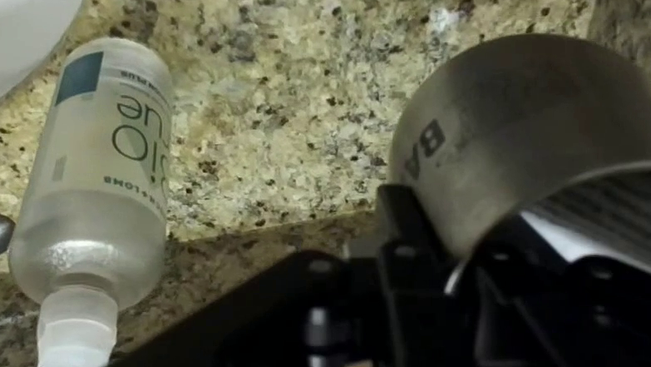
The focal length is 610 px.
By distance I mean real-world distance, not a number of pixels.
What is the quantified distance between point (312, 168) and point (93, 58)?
159 mm

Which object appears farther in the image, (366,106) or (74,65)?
(366,106)

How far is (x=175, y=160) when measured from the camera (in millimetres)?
378

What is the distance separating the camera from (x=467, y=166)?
14.3 centimetres

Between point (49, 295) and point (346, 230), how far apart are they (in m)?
0.249

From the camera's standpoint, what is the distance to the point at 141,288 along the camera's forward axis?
0.244m

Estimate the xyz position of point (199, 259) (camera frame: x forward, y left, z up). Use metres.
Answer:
(0.422, 0.087, -0.052)

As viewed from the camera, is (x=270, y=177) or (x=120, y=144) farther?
(x=270, y=177)

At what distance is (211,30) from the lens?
0.316m

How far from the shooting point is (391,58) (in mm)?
347

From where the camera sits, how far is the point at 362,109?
0.372 metres

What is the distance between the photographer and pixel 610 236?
0.465 feet

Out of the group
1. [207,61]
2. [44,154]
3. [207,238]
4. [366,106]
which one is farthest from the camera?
[207,238]

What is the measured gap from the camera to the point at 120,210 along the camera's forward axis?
23.6 cm

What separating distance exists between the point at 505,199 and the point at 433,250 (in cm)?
1.9

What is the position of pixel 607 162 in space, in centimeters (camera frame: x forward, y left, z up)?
(12.6, -5.8, 0.4)

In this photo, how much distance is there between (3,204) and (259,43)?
0.198m
